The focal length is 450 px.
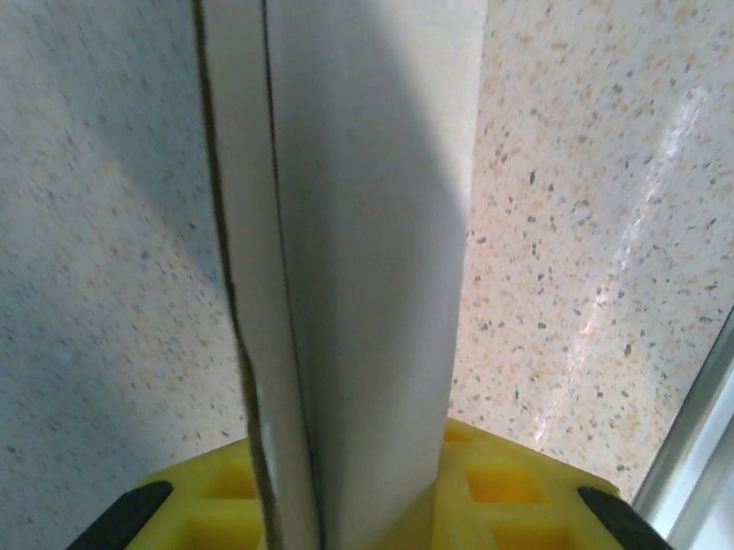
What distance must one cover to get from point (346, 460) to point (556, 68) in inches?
7.30

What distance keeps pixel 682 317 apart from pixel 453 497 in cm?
17.7

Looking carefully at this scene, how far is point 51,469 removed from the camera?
239 millimetres

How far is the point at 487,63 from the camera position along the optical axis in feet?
0.618

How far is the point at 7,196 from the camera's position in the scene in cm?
22.6

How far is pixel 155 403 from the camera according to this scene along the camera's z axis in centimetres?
22.6

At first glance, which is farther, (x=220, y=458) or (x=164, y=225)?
(x=164, y=225)

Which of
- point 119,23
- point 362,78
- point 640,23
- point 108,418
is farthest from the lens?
point 108,418

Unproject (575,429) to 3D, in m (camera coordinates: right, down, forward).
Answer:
(0.093, 0.069, 0.199)

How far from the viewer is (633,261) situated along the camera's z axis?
0.188 metres

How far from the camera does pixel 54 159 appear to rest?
0.722ft

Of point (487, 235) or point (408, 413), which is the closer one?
point (408, 413)

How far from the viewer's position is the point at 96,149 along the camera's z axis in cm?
21.6

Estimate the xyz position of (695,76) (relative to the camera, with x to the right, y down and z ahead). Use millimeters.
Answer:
(132, -80, 178)

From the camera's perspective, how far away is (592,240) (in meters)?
0.190

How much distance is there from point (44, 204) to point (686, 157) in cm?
29.8

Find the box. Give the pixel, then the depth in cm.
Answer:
(357,229), 5.7 cm

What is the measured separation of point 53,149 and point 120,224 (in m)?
0.051
